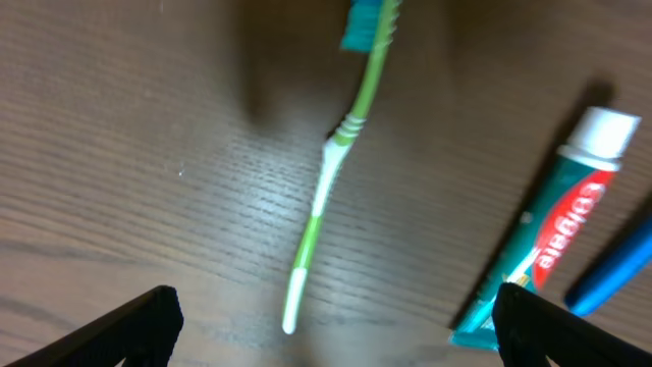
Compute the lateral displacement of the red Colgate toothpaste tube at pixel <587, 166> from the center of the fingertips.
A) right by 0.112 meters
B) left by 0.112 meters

A

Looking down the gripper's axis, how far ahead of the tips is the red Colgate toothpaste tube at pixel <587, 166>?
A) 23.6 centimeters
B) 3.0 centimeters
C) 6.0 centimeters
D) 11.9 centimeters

C

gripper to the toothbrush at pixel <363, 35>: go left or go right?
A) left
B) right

B

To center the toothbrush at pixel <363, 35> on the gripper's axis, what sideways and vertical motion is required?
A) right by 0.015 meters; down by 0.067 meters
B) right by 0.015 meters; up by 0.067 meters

B

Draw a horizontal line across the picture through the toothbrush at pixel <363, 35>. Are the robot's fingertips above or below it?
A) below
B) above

A

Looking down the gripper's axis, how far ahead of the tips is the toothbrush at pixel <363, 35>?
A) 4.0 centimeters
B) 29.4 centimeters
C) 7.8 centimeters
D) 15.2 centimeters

C

